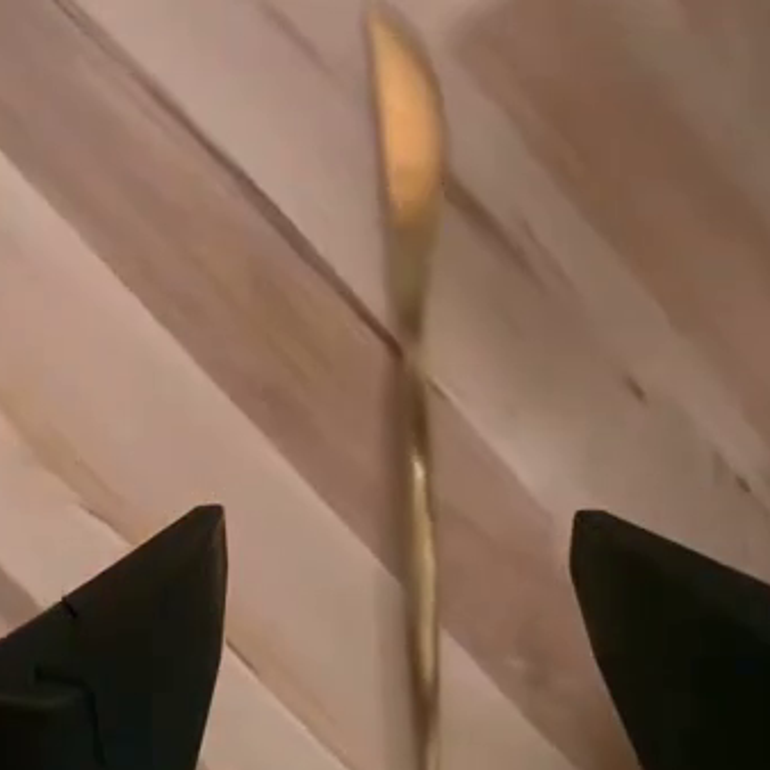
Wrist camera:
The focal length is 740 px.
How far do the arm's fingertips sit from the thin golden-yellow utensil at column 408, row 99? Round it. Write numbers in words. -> Eleven centimetres.
